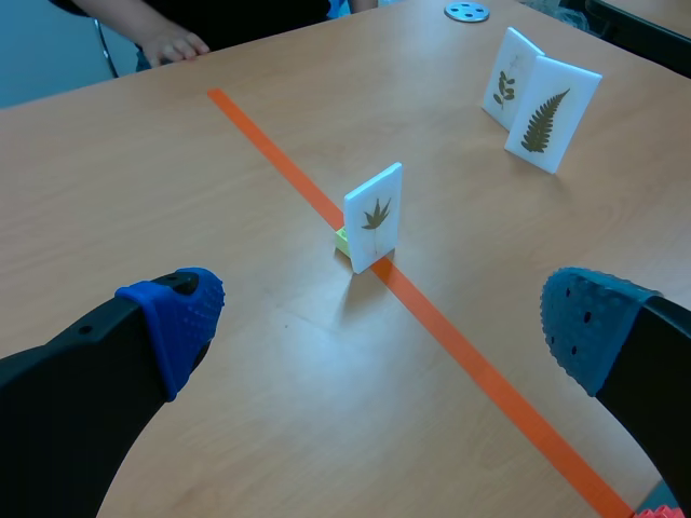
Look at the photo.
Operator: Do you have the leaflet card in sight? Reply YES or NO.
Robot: YES
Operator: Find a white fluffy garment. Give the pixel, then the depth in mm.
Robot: not in the image
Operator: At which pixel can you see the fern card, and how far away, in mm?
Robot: (551, 113), 433 mm
